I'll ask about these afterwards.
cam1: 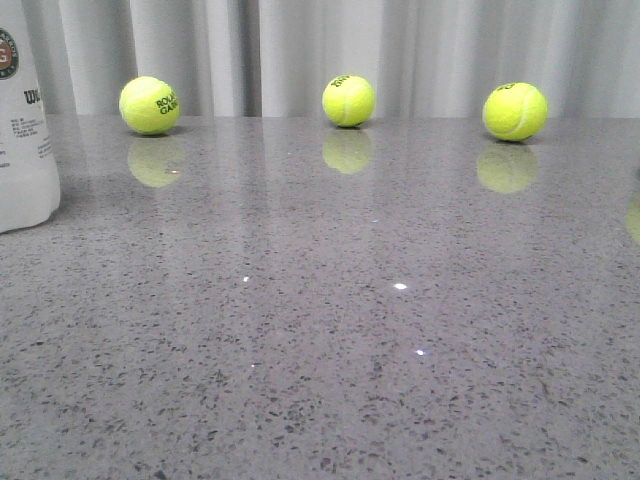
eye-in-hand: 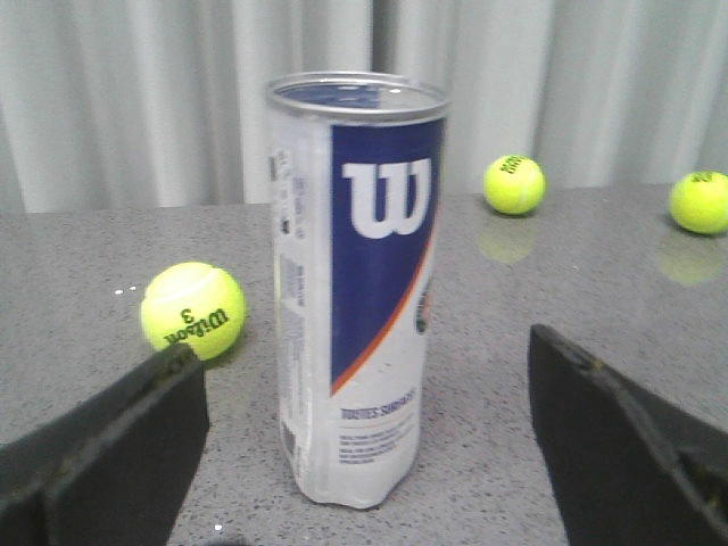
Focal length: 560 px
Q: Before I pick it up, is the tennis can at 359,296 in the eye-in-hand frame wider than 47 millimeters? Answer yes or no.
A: Yes
